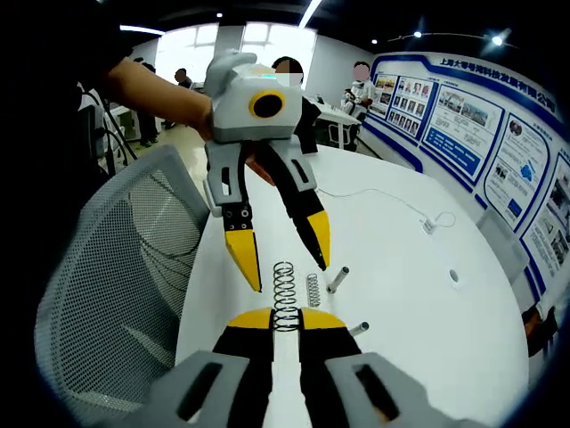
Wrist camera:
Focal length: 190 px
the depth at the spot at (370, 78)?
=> 129.9 in.
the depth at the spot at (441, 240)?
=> 17.3 in.
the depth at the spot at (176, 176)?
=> 11.2 in.
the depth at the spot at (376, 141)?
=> 135.3 in.
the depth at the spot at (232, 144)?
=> 6.0 in.
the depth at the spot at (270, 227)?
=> 14.2 in.
